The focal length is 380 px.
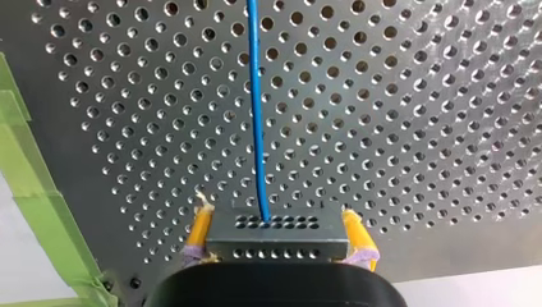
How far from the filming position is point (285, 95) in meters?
0.28

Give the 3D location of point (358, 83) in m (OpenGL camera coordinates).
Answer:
(0.062, 0.058, -0.277)

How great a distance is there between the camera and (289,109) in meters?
0.29

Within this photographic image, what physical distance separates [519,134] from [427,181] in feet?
0.24

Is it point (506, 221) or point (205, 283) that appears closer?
point (205, 283)

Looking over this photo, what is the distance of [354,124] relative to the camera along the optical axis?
293 millimetres

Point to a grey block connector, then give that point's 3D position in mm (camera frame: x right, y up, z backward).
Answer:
(275, 237), at (1, -21, -111)

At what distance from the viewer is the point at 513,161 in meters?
0.31

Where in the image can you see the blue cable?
(256, 120)

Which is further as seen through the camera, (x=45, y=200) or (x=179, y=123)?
(x=45, y=200)

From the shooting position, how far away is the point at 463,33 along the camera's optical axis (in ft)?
0.86

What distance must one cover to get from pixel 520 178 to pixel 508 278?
116 mm

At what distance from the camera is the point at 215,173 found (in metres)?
0.32

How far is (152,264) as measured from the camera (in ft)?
1.21

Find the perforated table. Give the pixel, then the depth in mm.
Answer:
[414, 128], 294 mm

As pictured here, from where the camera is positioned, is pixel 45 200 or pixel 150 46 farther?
pixel 45 200

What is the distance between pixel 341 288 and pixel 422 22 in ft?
0.76

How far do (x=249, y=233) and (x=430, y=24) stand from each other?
0.702 ft

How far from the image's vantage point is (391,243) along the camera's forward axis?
35.2 cm

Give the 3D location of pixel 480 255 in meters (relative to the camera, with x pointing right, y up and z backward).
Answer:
(0.192, -0.084, -0.357)
